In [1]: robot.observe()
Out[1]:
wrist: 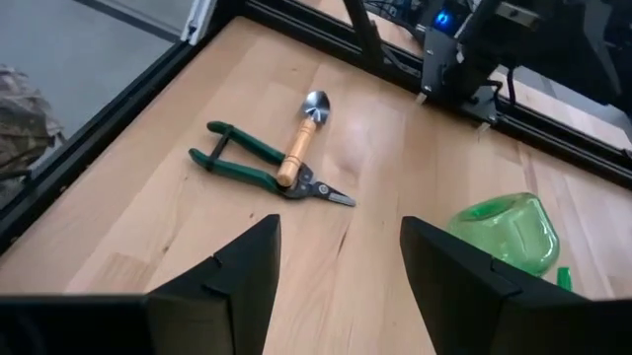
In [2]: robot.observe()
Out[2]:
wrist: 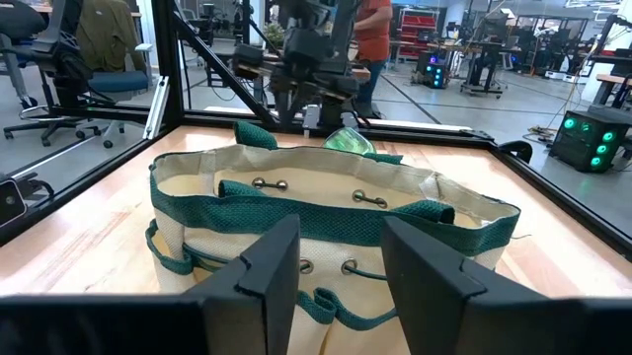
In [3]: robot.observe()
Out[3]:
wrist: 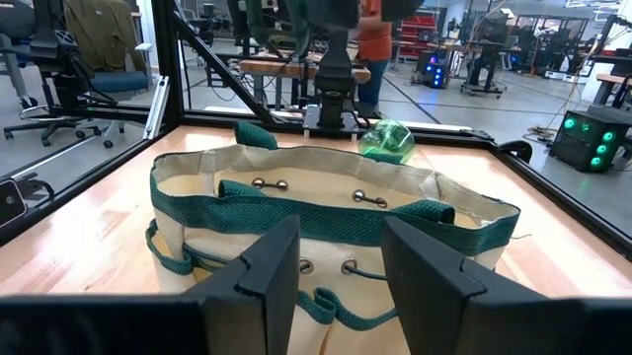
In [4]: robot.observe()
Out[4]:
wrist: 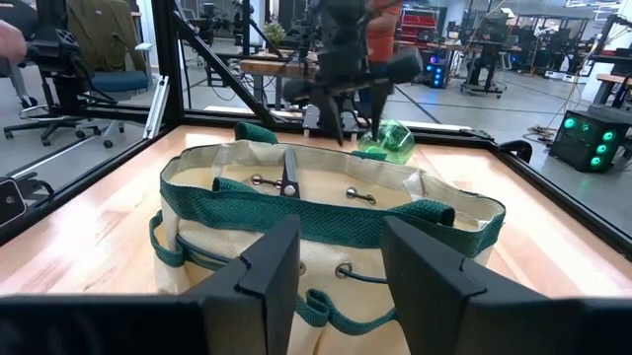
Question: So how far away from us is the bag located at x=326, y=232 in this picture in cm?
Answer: 17.2

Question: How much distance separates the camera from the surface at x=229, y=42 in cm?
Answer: 224.4

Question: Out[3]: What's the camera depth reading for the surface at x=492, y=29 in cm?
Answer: 457.2

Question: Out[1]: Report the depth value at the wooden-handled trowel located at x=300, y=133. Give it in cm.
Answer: 33.7

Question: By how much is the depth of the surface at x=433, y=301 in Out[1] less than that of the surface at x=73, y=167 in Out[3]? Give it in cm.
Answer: 218.6

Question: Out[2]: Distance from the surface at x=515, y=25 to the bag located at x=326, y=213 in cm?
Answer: 561.0

